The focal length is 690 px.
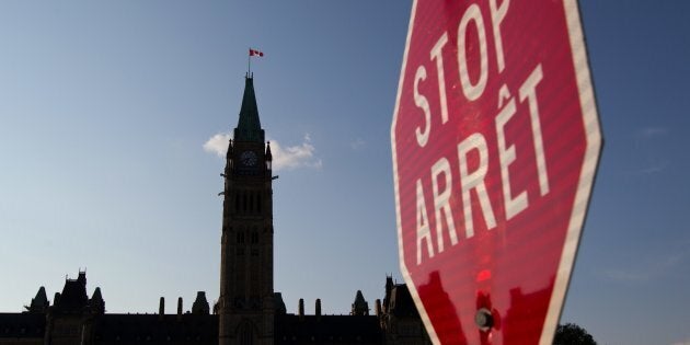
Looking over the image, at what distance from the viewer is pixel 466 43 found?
439 cm

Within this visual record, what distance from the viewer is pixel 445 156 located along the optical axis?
4.69 metres

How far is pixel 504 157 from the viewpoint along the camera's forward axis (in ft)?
12.4

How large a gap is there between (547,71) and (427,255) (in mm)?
1974

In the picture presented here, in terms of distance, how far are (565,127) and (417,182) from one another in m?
2.12

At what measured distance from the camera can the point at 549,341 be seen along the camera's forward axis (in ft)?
10.7

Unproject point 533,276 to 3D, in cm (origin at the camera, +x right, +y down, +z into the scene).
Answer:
(93, 51, 343)

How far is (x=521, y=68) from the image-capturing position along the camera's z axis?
143 inches

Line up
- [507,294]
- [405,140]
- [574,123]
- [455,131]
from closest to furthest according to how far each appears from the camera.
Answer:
[574,123] < [507,294] < [455,131] < [405,140]

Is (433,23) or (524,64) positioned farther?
(433,23)

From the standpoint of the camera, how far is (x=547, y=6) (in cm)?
346

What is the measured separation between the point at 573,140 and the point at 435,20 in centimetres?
217

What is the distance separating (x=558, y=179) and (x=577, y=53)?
0.58m

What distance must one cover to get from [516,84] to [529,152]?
413 millimetres

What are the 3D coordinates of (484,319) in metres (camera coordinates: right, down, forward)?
(0.77, 0.81, 3.82)

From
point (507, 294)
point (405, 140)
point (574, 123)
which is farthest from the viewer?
point (405, 140)

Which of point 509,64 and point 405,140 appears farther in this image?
point 405,140

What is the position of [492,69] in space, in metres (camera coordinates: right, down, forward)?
(0.85, -0.59, 3.99)

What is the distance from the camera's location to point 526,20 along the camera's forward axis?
3.66m

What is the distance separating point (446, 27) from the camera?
477 cm

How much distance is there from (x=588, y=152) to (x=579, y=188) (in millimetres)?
171

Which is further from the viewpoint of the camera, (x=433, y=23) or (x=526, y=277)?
(x=433, y=23)

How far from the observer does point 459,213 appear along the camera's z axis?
4.40 metres
